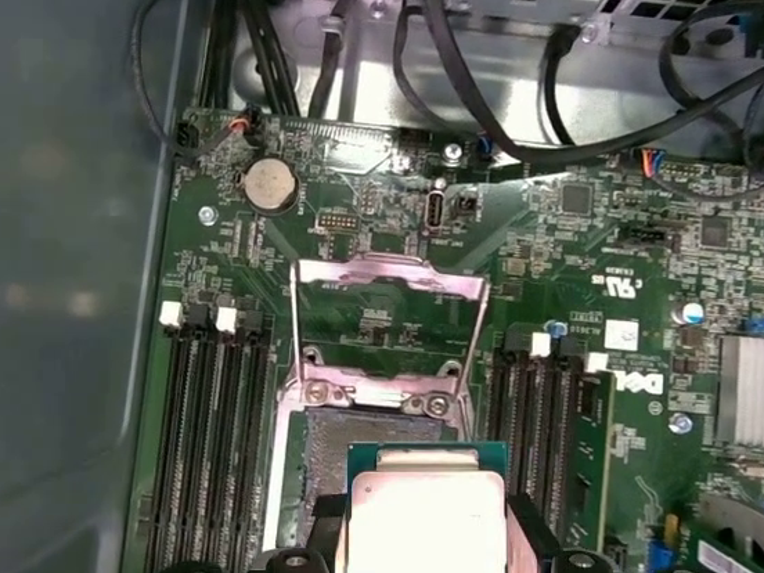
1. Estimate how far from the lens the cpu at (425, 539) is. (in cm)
14.4 centimeters
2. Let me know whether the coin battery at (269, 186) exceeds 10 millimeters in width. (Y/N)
Y
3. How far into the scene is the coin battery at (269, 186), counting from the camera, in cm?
21.4 centimeters
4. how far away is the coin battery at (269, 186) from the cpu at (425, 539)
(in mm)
139 millimeters
